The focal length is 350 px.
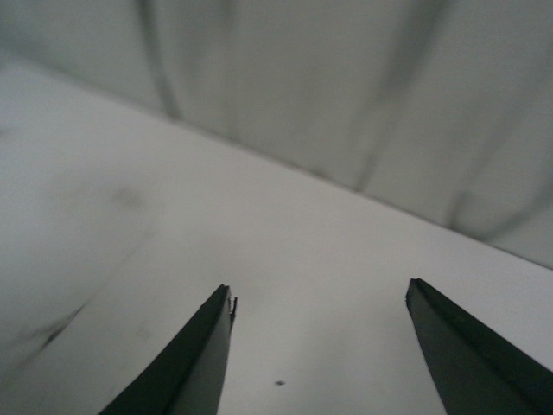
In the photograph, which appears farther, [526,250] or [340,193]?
[340,193]

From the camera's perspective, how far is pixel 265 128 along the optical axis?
0.36 metres

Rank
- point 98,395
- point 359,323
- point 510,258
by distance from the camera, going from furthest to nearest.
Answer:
point 510,258, point 359,323, point 98,395

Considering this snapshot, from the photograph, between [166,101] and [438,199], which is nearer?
[438,199]

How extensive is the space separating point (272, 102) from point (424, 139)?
145mm

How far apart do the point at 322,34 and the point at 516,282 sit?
0.28 metres

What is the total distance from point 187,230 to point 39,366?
0.14 m

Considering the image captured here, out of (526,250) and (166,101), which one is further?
(166,101)

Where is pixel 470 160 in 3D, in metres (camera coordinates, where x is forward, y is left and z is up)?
(0.262, -0.149, 0.039)

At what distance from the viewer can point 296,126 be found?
1.114ft

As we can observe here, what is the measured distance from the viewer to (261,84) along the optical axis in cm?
32.4

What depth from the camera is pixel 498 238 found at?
0.997ft

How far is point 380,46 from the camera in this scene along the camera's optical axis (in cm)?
23.8

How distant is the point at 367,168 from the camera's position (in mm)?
328

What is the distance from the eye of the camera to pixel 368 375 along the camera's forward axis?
0.24 metres

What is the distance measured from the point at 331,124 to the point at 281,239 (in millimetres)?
114

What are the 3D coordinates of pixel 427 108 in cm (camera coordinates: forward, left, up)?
(25.3, -11.1, 7.6)

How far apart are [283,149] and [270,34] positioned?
120mm

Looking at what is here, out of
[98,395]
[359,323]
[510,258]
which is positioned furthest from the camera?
[510,258]

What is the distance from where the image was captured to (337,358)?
0.25 metres

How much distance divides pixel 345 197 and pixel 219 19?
0.682 ft

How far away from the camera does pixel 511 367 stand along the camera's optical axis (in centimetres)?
6.7

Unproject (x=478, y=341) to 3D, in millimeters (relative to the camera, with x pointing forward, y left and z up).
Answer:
(75, -44, -29)
